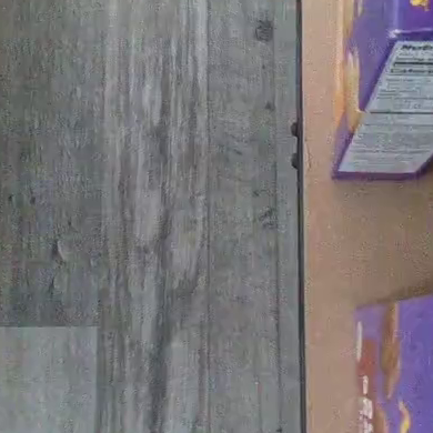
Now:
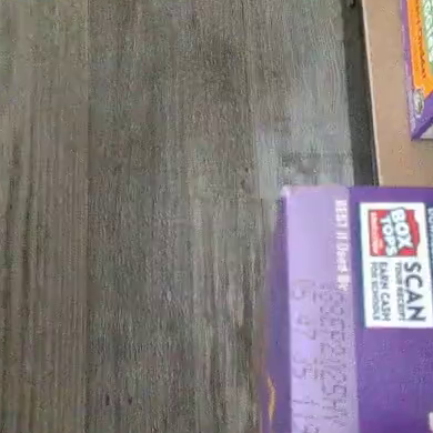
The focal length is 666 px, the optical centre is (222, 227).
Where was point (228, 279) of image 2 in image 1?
[145, 74]
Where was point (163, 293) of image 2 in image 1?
[72, 90]
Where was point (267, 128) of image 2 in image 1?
out of view
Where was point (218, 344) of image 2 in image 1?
[130, 145]
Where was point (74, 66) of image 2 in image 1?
out of view
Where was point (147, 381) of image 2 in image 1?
[52, 181]
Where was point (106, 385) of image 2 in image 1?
[9, 185]
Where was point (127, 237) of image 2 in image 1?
[35, 29]
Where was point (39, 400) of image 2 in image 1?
out of view
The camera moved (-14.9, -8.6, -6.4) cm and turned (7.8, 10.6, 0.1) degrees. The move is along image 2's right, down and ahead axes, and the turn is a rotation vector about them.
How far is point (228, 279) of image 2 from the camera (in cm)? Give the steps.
Same point in image 1: (145, 74)
Lens distortion: small
With the camera's turn undone = (145, 74) rotated by (-7.8, -10.6, -0.1) degrees = (19, 164)
Parallax in x = 19 - 228 = -209 px
Pixels from centre = 19 - 222 = -203 px
Depth = (focal length × move right - pixels from centre × move ahead) / parallax = (666 × (-14.9) - (-203) × (-6.4)) / (-209) = (-9923.4 - 1299.2) / (-209) = -11222.6 / (-209) = 53.7 cm
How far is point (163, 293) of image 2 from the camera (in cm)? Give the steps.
Same point in image 1: (72, 90)
Lens distortion: small
With the camera's turn undone = (72, 90) rotated by (-7.8, -10.6, -0.1) degrees = (-61, 178)
Parallax in x = -61 - 163 = -224 px
Pixels from centre = -61 - 222 = -283 px
Depth = (focal length × move right - pixels from centre × move ahead) / parallax = (666 × (-14.9) - (-283) × (-6.4)) / (-224) = (-9923.4 - 1811.2) / (-224) = -11734.6 / (-224) = 52.4 cm
